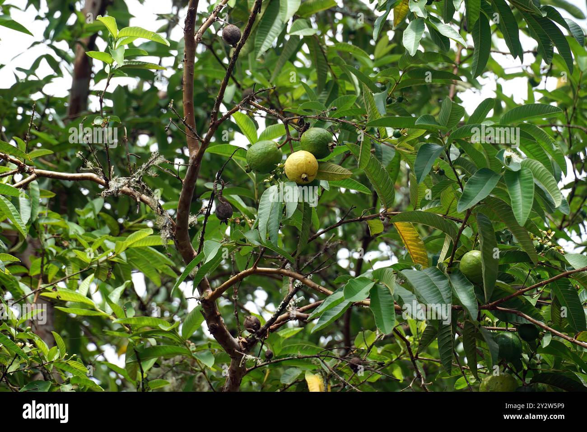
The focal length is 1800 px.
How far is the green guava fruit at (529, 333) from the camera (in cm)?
290.1
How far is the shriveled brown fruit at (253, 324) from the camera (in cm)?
305.9
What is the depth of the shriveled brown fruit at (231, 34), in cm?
299.8
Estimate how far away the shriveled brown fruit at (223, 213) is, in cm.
302.6
